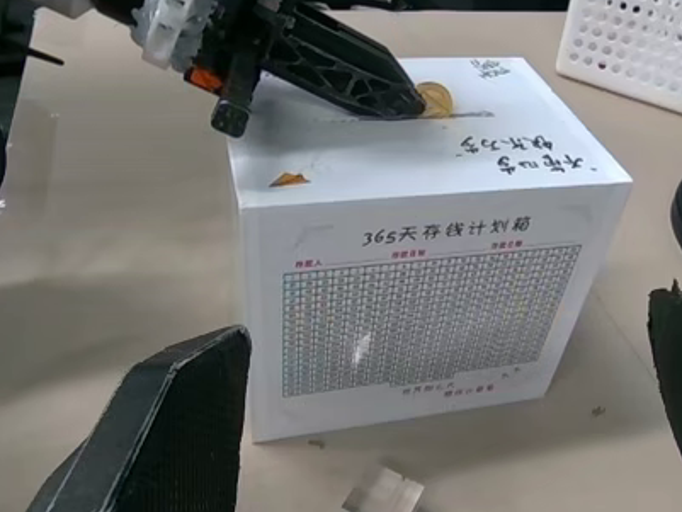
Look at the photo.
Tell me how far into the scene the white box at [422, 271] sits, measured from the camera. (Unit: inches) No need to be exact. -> 11 in
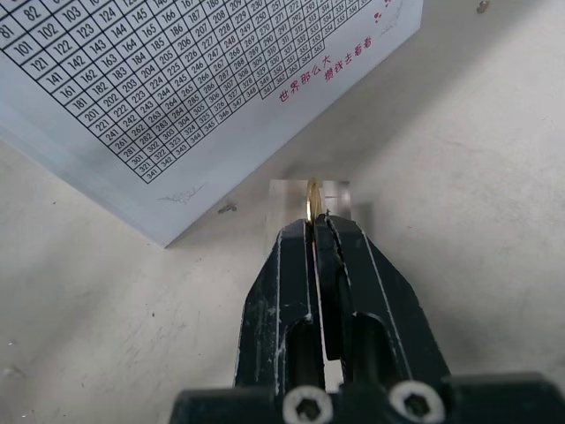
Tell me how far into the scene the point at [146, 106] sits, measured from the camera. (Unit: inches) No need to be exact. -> 4 in
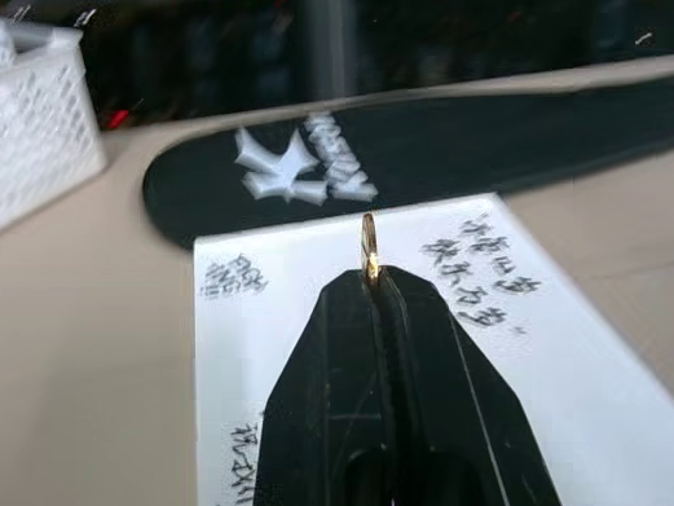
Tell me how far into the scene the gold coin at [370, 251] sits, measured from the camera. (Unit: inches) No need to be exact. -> 4 in
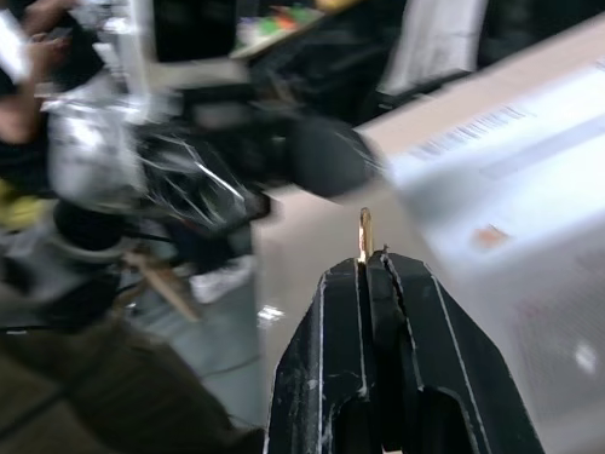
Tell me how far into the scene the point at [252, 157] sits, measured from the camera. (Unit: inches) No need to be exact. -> 8 in
